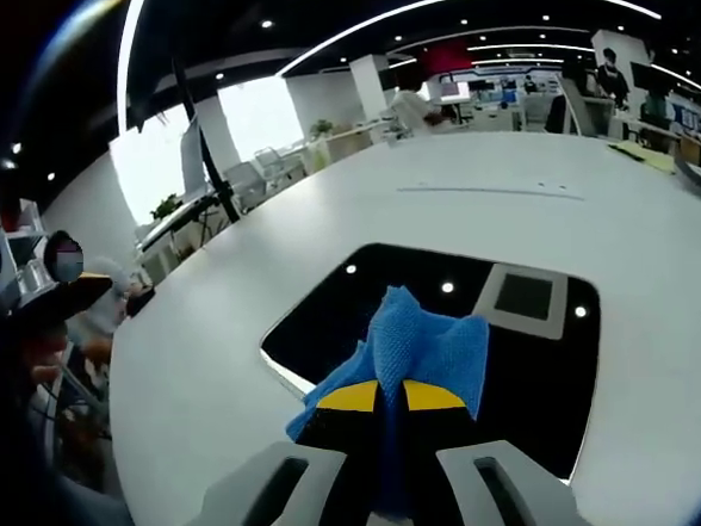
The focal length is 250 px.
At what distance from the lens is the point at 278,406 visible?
5.76 inches

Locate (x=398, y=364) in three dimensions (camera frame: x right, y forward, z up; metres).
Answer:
(0.022, 0.110, -0.048)

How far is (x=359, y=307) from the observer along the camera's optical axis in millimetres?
195

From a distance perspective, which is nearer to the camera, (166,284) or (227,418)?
(227,418)

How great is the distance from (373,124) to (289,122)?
215.0 centimetres

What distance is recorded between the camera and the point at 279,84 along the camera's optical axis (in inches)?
165.22

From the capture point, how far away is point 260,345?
0.195 metres

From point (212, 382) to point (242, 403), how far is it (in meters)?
0.049

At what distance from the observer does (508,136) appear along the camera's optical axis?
1.985 ft

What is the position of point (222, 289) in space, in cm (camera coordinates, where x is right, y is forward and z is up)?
(-18.4, 32.5, -3.6)

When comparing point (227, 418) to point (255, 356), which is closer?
point (227, 418)

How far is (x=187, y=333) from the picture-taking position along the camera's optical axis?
26.2 cm

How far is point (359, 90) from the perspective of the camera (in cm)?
502.1

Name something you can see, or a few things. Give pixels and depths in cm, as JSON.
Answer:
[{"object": "blue cleaning cloth", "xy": [416, 346], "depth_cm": 11.8}]

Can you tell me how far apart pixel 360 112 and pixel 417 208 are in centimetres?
646.7

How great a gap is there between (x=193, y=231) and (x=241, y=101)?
9.011 ft

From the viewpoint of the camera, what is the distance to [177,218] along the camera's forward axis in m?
0.565

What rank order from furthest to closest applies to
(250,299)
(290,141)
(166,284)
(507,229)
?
(290,141)
(166,284)
(250,299)
(507,229)
